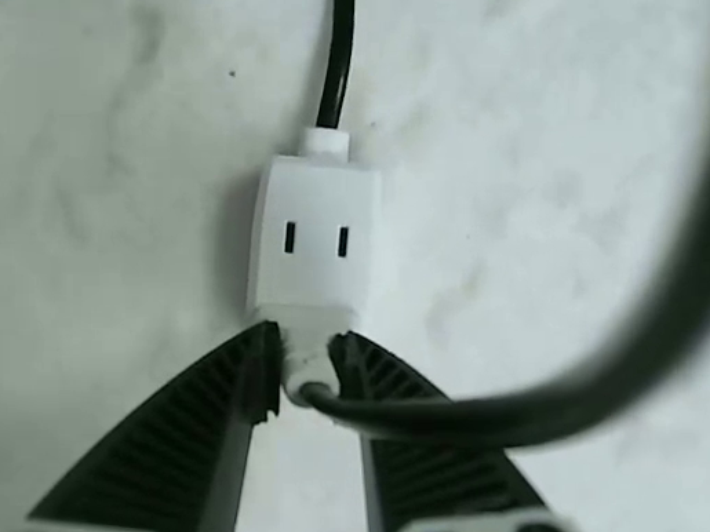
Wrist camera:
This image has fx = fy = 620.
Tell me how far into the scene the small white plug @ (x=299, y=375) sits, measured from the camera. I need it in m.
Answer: About 0.118 meters
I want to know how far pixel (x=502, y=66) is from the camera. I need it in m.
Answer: About 0.138 meters
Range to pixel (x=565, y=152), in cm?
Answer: About 14.2 centimeters
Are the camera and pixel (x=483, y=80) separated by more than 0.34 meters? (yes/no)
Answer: No
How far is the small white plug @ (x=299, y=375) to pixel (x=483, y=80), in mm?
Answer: About 75 millimeters
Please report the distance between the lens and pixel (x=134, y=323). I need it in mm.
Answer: About 149 millimeters
